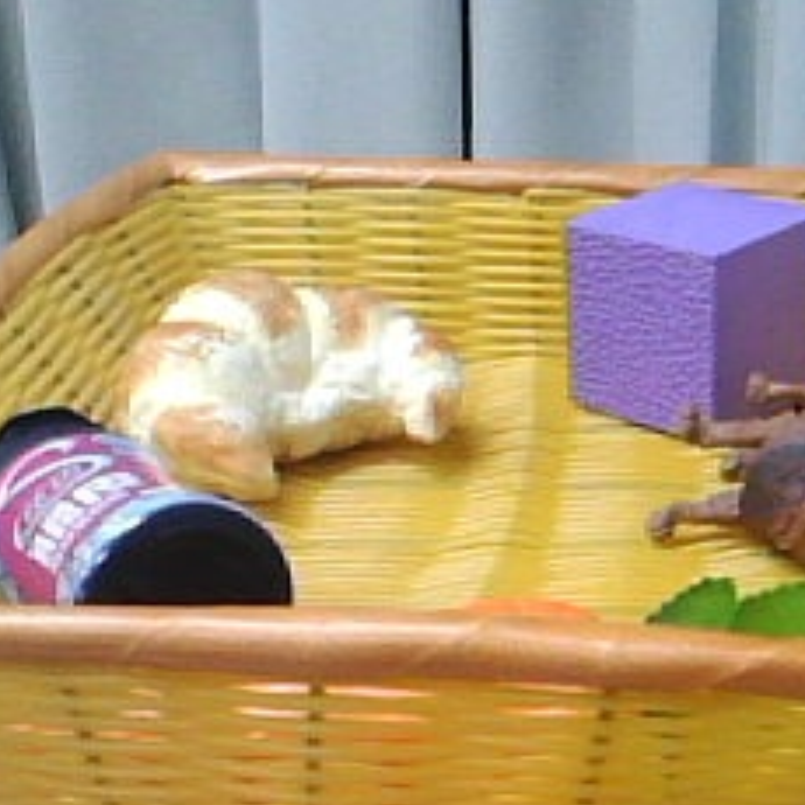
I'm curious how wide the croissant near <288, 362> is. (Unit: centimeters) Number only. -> 9.6
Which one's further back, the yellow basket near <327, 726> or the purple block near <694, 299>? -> purple block
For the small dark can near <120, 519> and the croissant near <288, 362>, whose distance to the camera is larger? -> croissant
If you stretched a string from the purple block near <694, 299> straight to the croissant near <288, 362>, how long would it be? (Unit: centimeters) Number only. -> 12.0
